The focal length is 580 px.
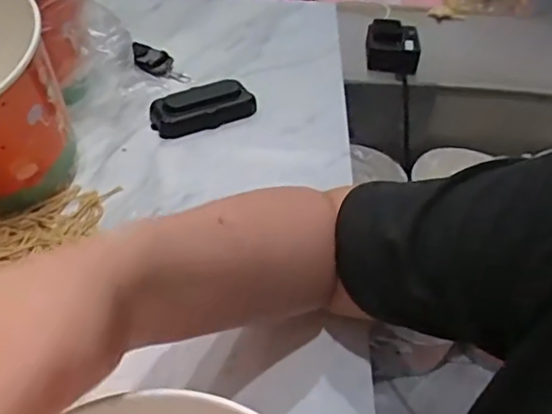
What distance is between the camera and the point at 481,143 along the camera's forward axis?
0.870 metres

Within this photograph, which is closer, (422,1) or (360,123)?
(360,123)

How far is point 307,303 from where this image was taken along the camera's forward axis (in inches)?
15.37

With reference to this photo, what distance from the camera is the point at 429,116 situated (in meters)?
0.831

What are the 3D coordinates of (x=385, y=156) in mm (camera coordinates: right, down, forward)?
(159, -73, 843)

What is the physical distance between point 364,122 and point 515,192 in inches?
21.10

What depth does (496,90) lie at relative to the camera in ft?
2.722

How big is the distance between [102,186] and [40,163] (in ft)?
0.216

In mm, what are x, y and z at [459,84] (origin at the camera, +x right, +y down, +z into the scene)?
(259, -173, 821)

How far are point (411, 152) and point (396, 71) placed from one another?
0.124 meters

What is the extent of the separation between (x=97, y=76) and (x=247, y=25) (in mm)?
233

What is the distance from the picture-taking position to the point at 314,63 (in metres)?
0.703

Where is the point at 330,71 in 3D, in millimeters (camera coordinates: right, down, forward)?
(65, -161, 693)

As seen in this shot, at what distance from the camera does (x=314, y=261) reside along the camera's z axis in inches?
14.88

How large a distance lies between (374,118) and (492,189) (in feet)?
1.718

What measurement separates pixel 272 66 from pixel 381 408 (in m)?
0.654

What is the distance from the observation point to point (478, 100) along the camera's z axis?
32.52 inches

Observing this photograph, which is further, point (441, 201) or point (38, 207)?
point (38, 207)

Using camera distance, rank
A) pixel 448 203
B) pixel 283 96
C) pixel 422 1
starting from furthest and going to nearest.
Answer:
pixel 422 1 > pixel 283 96 > pixel 448 203

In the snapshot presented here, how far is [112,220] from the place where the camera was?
0.506 meters

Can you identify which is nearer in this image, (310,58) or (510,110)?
(310,58)

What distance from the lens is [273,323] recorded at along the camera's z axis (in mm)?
373

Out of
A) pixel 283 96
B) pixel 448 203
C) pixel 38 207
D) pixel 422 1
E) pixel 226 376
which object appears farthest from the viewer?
pixel 422 1
